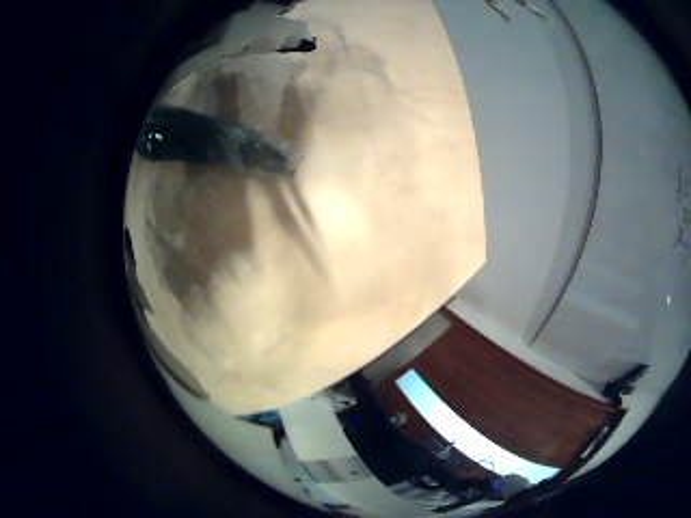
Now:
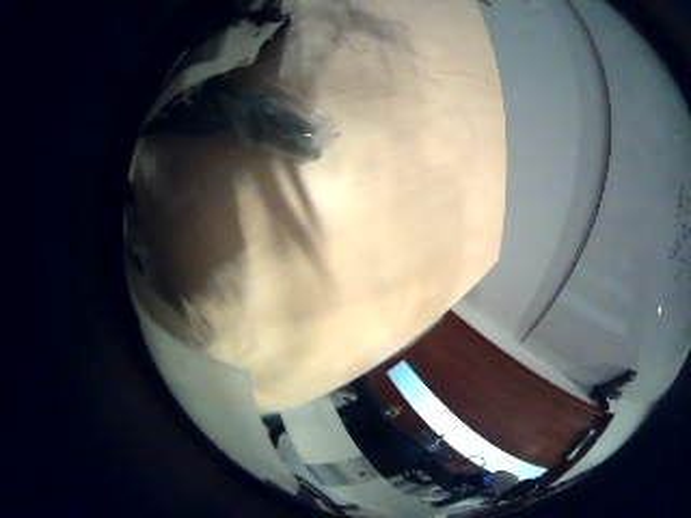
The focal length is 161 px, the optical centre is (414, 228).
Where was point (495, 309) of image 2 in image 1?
[501, 312]
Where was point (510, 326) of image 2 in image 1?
[517, 328]
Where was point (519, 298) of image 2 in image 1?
[523, 300]
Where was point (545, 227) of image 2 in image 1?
[543, 226]
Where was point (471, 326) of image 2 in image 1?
[478, 331]
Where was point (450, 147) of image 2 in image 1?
[425, 156]
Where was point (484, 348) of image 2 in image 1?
[492, 352]
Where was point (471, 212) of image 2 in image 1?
[453, 213]
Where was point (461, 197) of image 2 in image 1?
[440, 200]
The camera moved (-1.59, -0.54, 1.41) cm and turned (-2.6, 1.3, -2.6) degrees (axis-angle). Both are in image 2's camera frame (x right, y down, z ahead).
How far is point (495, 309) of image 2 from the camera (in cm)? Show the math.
In image 1: (501, 312)
Lens distortion: too large to triangulate
Depth by eye ≈ 100.7 cm
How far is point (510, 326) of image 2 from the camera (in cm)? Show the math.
In image 1: (517, 328)
Lens distortion: too large to triangulate
Depth by eye ≈ 93.9 cm
